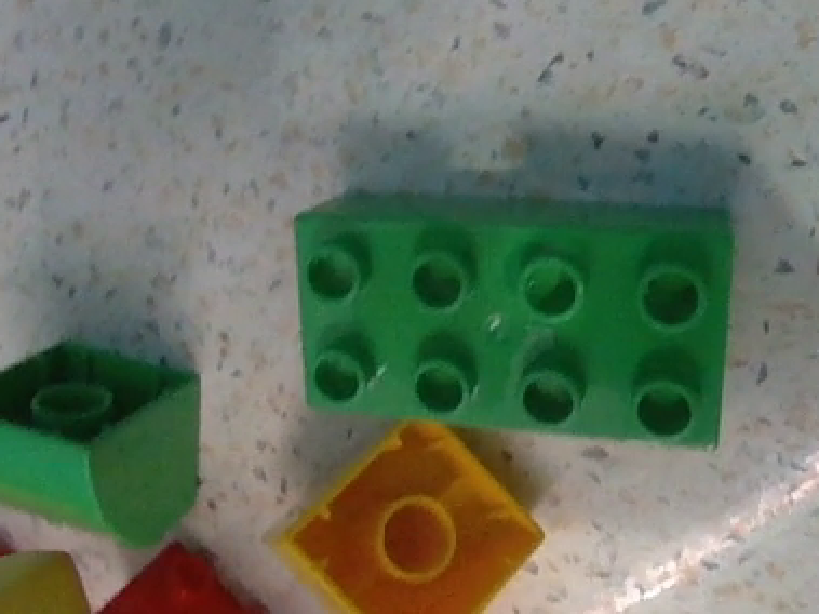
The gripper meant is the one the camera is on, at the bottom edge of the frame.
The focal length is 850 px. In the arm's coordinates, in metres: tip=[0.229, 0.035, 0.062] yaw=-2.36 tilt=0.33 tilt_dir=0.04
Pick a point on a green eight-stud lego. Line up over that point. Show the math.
Green eight-stud lego: at (521, 316)
Going straight down, the gripper lands at: (581, 413)
Gap right in the picture ≈ -0.006 m
Gap up in the picture ≈ 0.023 m
Picture right, in the arm's axes = (cos(yaw), sin(yaw)) = (cos(-2.36), sin(-2.36)) = (-0.710, -0.704)
Picture up, in the arm's axes = (-sin(yaw), cos(yaw)) = (0.704, -0.710)
Move = gap right * picture right + gap up * picture up = -0.006 * (-0.710, -0.704) + 0.023 * (0.704, -0.710) = (0.020, -0.012) m
Target = tip + move = (0.229, 0.035) + (0.020, -0.012) = (0.249, 0.023) m
Length of the move = sqrt(0.020^2 + (-0.012)^2) = 0.023 m
Lined up before moving (within 0.02 m)? 0.023 >= 0.02, so no
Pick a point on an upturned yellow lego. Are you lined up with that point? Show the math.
Upturned yellow lego: at (409, 543)
Going straight down, the gripper lands at: (581, 413)
Gap right in the picture ≈ -0.025 m
Gap up in the picture ≈ -0.018 m
Picture right, in the arm's axes = (cos(yaw), sin(yaw)) = (cos(-2.36), sin(-2.36)) = (-0.710, -0.704)
Picture up, in the arm's axes = (-sin(yaw), cos(yaw)) = (0.704, -0.710)
Move = gap right * picture right + gap up * picture up = -0.025 * (-0.710, -0.704) + (-0.018) * (0.704, -0.710) = (0.005, 0.030) m
Target = tip + move = (0.229, 0.035) + (0.005, 0.030) = (0.234, 0.065) m
Length of the move = sqrt(0.005^2 + 0.030^2) = 0.030 m
Lined up (within 0.02 m)? 0.030 >= 0.02, so no
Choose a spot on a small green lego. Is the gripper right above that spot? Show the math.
Small green lego: at (74, 435)
Going straight down, the gripper lands at: (581, 413)
Gap right in the picture ≈ -0.085 m
Gap up in the picture ≈ -0.003 m
Picture right, in the arm's axes = (cos(yaw), sin(yaw)) = (cos(-2.36), sin(-2.36)) = (-0.710, -0.704)
Picture up, in the arm's axes = (-sin(yaw), cos(yaw)) = (0.704, -0.710)
Move = gap right * picture right + gap up * picture up = -0.085 * (-0.710, -0.704) + (-0.003) * (0.704, -0.710) = (0.058, 0.062) m
Target = tip + move = (0.229, 0.035) + (0.058, 0.062) = (0.287, 0.097) m
Length of the move = sqrt(0.058^2 + 0.062^2) = 0.085 m
Lined up (within 0.02 m)? 0.085 >= 0.02, so no
